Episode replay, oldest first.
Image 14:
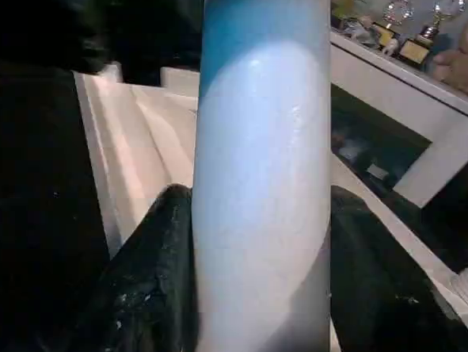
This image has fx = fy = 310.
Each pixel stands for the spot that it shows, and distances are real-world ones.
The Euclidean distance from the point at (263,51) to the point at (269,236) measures 0.051 m.
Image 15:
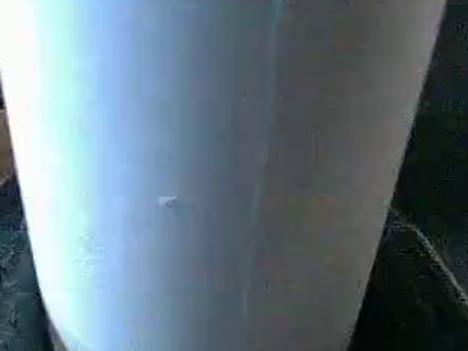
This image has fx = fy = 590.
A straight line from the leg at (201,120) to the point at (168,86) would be 0.004 m long.
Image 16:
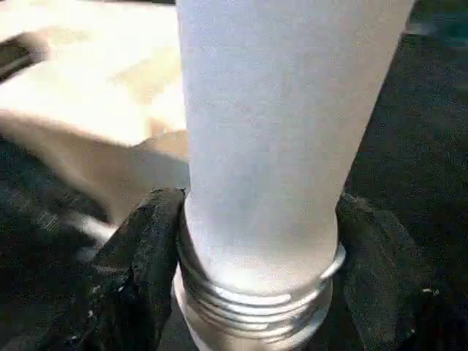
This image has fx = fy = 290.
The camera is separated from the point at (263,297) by 0.078 m.
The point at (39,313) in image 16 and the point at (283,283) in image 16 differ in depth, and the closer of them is the point at (283,283) in image 16.
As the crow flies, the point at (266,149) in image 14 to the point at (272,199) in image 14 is 0.013 m.
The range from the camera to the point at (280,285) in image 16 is 0.077 m.
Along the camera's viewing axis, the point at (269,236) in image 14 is 0.082 m out.
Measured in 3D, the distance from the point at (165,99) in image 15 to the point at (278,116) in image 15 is 0.009 m.
